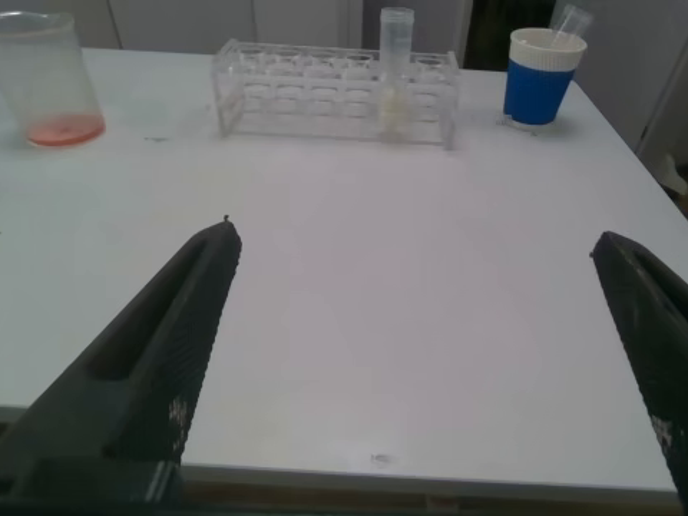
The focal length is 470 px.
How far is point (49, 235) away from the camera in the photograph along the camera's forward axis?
36.7 centimetres

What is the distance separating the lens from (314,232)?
36.8 cm

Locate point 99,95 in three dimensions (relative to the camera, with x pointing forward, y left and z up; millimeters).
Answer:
(566, 285, 191)

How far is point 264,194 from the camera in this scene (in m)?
0.41

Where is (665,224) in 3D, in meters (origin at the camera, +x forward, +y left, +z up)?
(0.376, -0.276, 0.029)

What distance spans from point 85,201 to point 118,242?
7.2 cm

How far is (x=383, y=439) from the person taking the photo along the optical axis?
23.6 centimetres

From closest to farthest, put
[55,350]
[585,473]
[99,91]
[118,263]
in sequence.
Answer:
[585,473] < [55,350] < [118,263] < [99,91]

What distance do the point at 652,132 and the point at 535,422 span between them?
163.0 cm

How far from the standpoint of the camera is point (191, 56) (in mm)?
654

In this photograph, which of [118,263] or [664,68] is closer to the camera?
[118,263]

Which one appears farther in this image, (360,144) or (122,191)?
(360,144)

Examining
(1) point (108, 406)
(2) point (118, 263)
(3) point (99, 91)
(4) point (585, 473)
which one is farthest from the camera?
(3) point (99, 91)

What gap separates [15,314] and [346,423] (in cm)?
22.4

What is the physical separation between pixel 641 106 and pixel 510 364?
1.57 m

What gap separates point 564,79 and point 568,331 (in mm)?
309

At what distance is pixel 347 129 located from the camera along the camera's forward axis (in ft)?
1.62

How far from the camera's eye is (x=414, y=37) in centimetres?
122.5

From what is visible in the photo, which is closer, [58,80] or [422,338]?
[422,338]

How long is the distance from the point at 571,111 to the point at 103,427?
609 mm

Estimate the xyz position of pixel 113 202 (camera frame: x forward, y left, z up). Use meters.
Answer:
(0.400, 0.190, 0.046)

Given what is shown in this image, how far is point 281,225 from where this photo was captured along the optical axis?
1.230 feet

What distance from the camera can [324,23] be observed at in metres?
1.09
